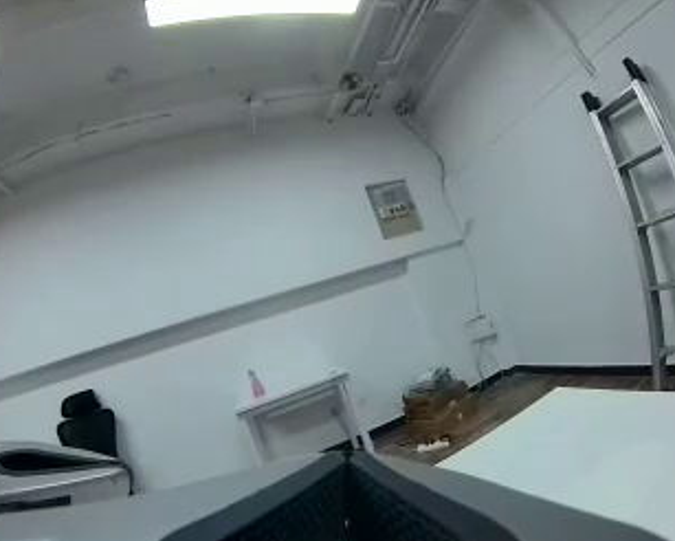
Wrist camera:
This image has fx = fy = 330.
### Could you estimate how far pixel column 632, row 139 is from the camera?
Roughly 1.39 m.

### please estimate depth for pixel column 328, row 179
About 2.74 m from the camera.

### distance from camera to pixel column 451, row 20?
It's roughly 2.20 m from the lens.

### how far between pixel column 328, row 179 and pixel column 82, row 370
Just about 2.41 m.

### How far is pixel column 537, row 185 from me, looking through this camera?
Roughly 2.07 m.

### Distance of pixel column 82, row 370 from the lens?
Roughly 2.02 m from the viewpoint.

